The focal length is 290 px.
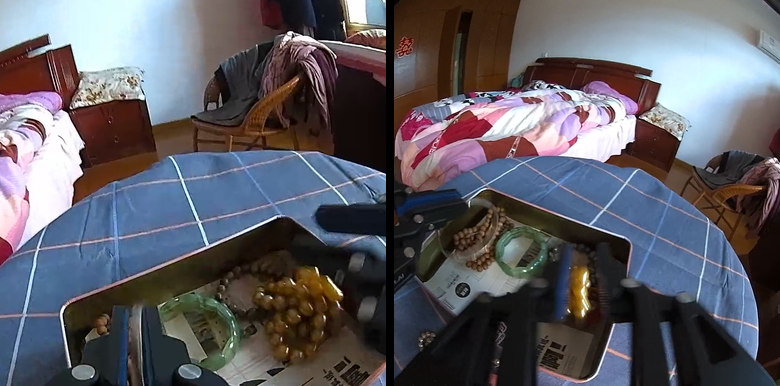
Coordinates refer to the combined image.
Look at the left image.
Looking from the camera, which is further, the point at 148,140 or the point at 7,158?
the point at 148,140

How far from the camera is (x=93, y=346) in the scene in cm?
8.3

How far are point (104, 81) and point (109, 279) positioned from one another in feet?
6.244

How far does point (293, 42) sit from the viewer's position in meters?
0.993

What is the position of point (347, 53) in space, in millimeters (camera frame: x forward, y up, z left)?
(1178, 703, -790)

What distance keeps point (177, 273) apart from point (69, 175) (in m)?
1.302

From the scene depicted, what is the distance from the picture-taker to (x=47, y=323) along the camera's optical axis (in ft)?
0.683

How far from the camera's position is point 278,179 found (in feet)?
1.240

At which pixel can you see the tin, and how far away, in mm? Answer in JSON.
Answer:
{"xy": [176, 263], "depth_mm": 208}

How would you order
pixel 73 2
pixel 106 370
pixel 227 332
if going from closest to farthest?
pixel 106 370
pixel 227 332
pixel 73 2

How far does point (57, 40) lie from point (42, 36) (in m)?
0.121

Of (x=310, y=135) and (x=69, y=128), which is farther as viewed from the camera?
(x=69, y=128)

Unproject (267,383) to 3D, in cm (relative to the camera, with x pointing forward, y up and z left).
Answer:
(16.0, -12.1, -5.6)

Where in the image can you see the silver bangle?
(136, 353)

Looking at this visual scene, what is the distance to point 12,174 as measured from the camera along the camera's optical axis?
72.9 cm

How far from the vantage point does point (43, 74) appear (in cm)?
178.0

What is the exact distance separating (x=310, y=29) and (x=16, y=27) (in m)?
2.136

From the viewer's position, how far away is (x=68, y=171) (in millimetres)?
1379

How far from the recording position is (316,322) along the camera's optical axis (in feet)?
0.571
